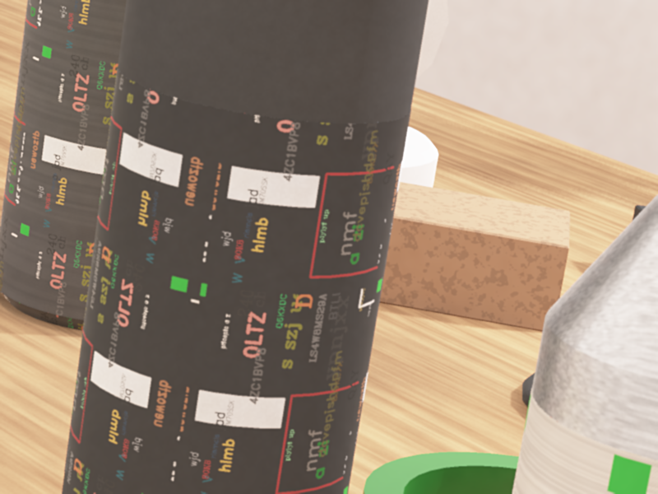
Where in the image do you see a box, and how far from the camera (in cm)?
[475,256], 96.6 cm

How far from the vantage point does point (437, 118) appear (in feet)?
4.492

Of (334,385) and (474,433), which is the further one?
(474,433)

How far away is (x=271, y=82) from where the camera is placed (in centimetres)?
56.5

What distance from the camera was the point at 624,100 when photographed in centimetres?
354.8

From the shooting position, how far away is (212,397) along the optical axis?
23.06 inches

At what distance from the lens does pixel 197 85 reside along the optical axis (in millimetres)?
569

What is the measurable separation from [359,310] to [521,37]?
3.024 meters

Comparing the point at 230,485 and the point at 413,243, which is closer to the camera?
the point at 230,485

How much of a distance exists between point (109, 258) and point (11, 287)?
11.56 inches

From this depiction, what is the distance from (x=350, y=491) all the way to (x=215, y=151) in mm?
215

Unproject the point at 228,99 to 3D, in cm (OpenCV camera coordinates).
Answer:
(-2.4, -3.6, 56.7)

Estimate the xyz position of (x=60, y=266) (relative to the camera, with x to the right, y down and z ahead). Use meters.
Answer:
(-0.099, 0.007, 0.867)

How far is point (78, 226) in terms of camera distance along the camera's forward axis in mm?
862

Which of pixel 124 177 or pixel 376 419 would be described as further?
pixel 376 419

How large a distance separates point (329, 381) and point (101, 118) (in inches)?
11.01

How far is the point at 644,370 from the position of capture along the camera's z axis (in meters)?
0.502

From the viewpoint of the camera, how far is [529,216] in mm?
1001
